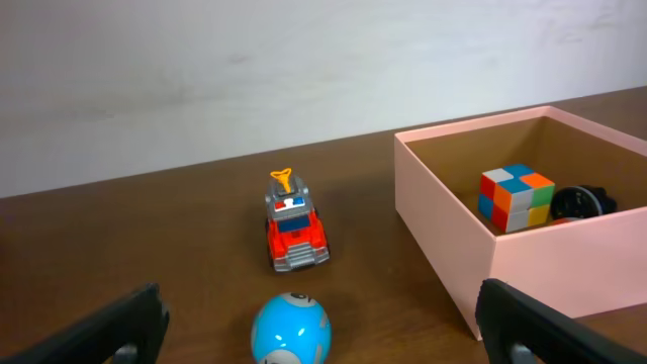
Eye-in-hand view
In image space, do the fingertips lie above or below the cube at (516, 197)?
In the picture, the fingertips are below the cube at (516, 197).
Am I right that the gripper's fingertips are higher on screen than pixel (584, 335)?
Yes.
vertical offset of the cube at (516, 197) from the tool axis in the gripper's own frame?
It's 8.6 centimetres down in the gripper's frame.
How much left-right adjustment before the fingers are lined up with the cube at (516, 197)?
Should be 19.5 centimetres to the right.
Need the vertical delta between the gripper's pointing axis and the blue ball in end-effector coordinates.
The blue ball is 11.9 centimetres down.
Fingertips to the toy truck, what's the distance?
About 23.7 centimetres from the toy truck.
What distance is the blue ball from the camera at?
It's roughly 22.7 centimetres from the lens.
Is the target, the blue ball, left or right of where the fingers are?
Hmm, left.
